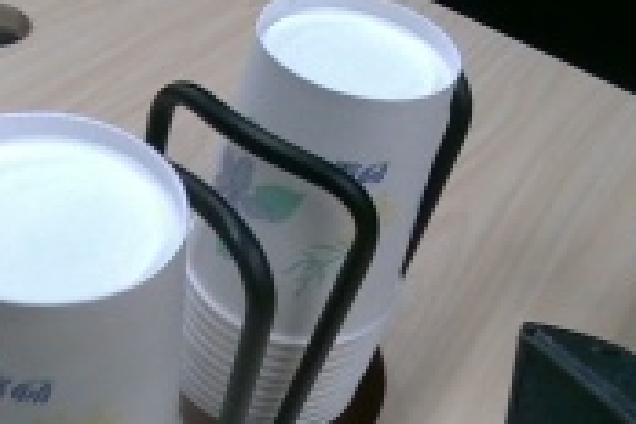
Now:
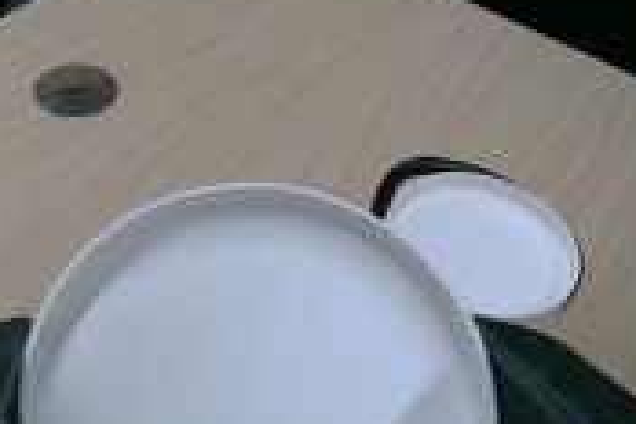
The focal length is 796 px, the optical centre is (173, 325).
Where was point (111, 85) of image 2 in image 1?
[25, 25]
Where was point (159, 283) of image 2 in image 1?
moved
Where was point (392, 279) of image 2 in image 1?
moved
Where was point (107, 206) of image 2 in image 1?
hidden
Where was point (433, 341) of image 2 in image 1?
moved
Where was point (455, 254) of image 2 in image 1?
[331, 55]
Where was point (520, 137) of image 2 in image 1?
hidden
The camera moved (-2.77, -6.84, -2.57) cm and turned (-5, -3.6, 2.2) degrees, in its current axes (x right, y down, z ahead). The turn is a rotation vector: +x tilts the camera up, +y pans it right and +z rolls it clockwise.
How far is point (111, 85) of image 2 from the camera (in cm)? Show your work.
Match in image 1: (25, 25)
Lens distortion: small
With the camera's turn undone = (25, 25) rotated by (5, 3.6, -2.2) degrees = (59, -48)
Parallax in y = -48 - 85 = -133 px
Pixels from centre = -48 - 325 = -373 px
Depth = (focal length * move down - pixels from centre * move ahead) / parallax = (796 * (-6.84) - (-373) * (-2.57)) / (-133) = (-5444.64 - 958.61) / (-133) = -6403.25 / (-133) = 48.1 cm
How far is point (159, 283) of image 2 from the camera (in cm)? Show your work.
Match in image 1: it moved, so can't triangulate
Estimated depth ≈ 9.2 cm
